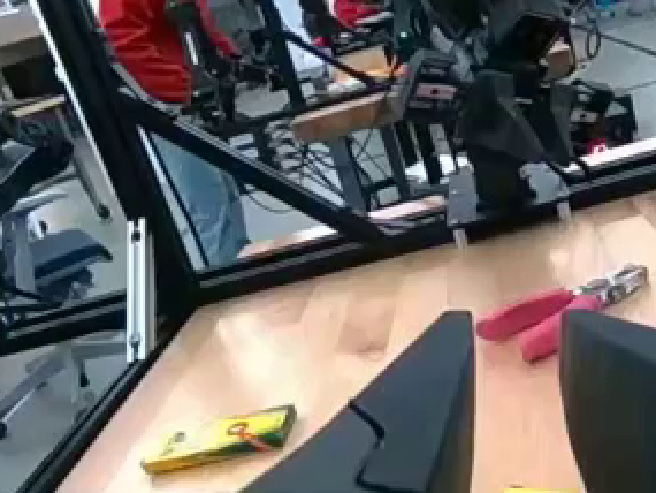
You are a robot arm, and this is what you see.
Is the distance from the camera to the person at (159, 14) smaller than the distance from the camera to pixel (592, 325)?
Nope.
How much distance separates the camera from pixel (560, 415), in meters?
~0.424 meters.
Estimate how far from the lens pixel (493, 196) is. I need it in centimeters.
~74.0 centimeters.
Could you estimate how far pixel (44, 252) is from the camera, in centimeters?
~287.8 centimeters.
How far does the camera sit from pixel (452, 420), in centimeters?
~7.3 centimeters.
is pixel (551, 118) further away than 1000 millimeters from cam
Nope.
